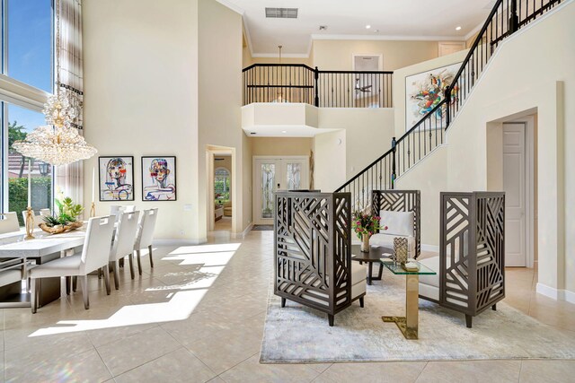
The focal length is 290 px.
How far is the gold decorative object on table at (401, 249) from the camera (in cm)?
259.4
